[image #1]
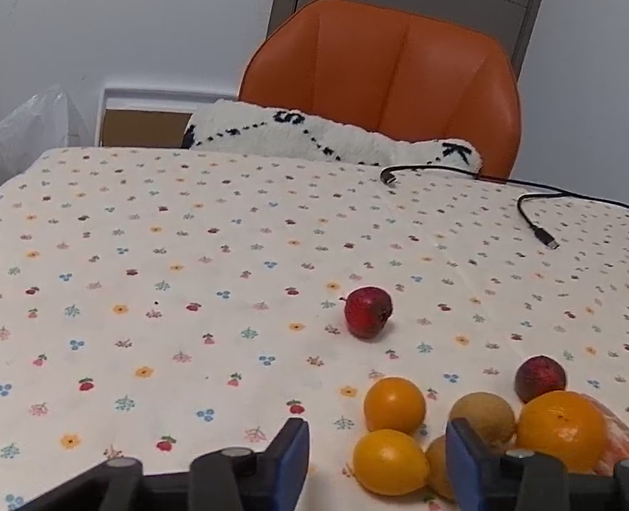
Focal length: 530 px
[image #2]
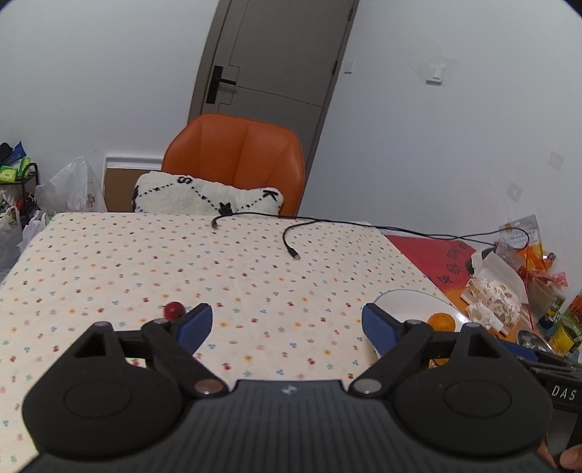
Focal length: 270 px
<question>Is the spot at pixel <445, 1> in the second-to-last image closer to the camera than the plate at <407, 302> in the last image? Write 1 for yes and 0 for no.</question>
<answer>0</answer>
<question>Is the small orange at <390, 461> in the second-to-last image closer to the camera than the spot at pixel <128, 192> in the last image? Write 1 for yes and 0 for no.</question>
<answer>1</answer>
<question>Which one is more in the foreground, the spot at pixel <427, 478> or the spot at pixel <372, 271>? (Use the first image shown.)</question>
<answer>The spot at pixel <427, 478></answer>
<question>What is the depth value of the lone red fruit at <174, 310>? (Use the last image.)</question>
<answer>25.4 cm</answer>
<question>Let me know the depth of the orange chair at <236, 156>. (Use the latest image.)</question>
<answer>88.6 cm</answer>
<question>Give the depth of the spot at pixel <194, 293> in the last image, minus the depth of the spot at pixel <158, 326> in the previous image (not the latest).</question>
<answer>7.0 cm</answer>
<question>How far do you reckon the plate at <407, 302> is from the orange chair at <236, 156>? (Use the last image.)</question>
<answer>74.0 cm</answer>
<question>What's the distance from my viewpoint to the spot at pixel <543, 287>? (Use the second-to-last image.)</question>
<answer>34.3 cm</answer>
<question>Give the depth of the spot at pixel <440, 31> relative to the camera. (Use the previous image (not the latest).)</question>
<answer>88.1 cm</answer>
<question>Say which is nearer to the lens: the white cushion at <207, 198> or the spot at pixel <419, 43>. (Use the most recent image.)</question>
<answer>The white cushion at <207, 198></answer>
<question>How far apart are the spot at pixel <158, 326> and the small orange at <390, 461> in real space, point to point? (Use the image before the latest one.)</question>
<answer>12.9 cm</answer>
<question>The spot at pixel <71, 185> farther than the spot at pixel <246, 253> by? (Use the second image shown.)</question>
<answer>65.1 cm</answer>
